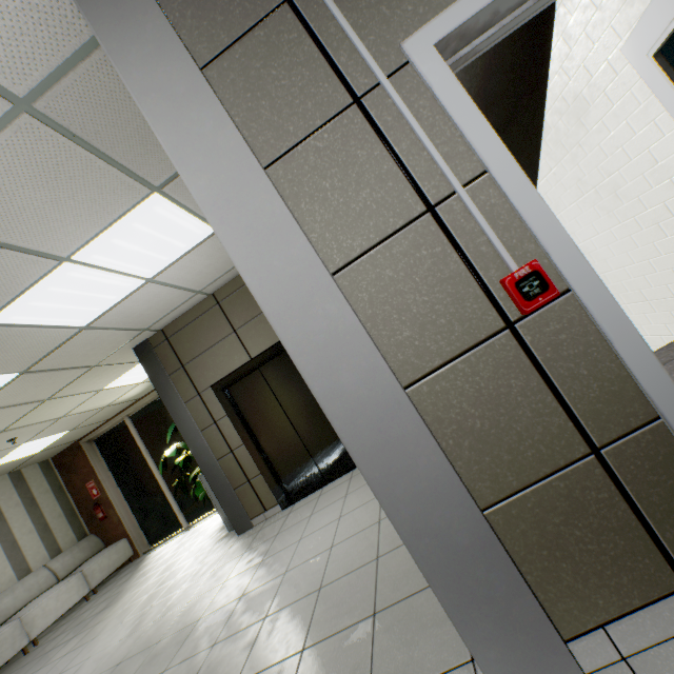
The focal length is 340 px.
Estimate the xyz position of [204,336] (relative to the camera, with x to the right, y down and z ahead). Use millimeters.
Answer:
(-2010, -8, 5125)

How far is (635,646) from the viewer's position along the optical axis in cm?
110

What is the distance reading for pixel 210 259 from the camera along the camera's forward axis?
4.17 meters

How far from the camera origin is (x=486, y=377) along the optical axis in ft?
3.90

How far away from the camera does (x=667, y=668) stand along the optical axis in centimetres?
102

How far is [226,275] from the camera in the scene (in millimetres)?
4840

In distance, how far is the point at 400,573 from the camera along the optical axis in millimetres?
2131

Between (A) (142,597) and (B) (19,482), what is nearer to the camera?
(A) (142,597)

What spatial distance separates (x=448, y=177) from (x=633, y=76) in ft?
10.2

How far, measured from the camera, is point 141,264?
3.49 m

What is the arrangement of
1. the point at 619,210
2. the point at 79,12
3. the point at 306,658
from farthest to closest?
the point at 619,210, the point at 306,658, the point at 79,12

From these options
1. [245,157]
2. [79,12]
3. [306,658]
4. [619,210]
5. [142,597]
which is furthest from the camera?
[142,597]

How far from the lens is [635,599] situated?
1113mm

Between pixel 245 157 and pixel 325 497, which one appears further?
pixel 325 497

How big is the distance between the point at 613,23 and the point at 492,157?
2999 mm

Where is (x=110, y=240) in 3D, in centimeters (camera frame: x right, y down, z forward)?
(-197, -84, 292)

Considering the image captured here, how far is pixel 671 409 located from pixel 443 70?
1377 millimetres

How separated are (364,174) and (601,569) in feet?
5.24

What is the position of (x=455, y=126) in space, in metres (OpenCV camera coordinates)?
(0.42, -0.75, 1.21)

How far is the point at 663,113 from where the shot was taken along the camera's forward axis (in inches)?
109

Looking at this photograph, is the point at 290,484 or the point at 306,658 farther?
the point at 290,484

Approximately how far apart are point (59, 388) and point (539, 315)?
6.32 m

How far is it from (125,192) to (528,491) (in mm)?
3124
